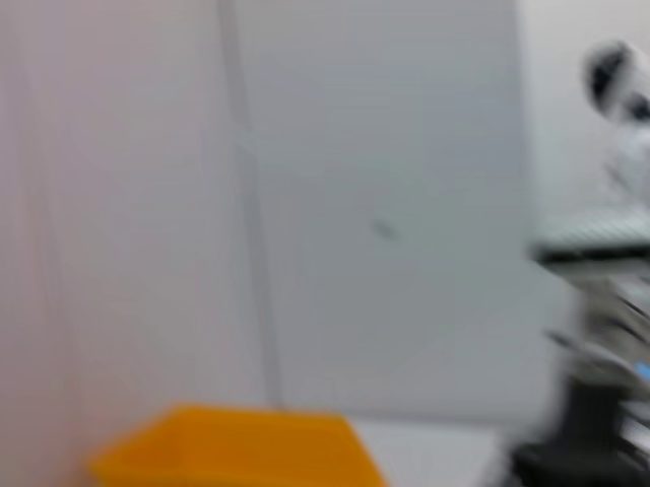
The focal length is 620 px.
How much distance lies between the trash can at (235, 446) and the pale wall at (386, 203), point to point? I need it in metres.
0.409 metres
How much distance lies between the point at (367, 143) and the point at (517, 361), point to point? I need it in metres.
0.364 metres
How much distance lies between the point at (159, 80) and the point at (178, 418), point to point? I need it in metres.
0.401 metres
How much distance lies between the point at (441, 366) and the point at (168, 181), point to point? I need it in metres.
0.452 metres
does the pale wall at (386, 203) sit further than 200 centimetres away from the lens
no
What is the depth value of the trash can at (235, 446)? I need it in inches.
23.6 inches
